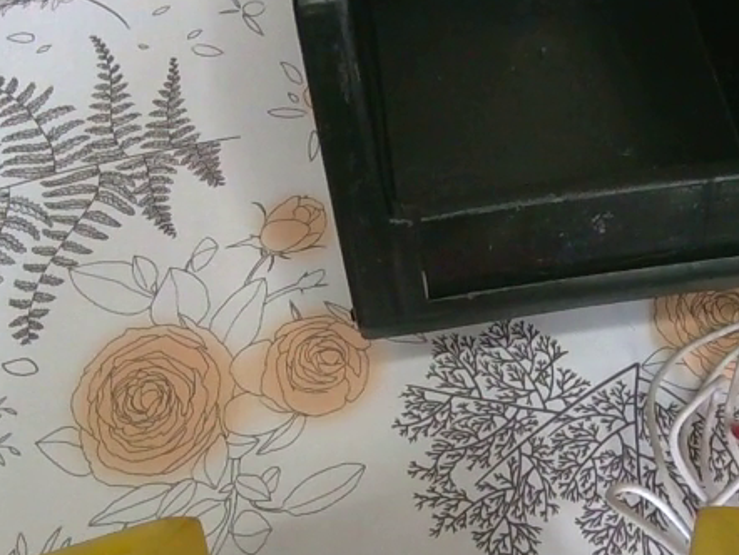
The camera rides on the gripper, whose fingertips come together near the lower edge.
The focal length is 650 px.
> left/right + up/down from the gripper's centerline to the black bin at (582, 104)
Use cm. Roughly is fine.
4 cm right / 4 cm up
> How far past the fingertips, in the pointing direction, is the black bin (cm)? Roughly is fine.
approximately 12 cm
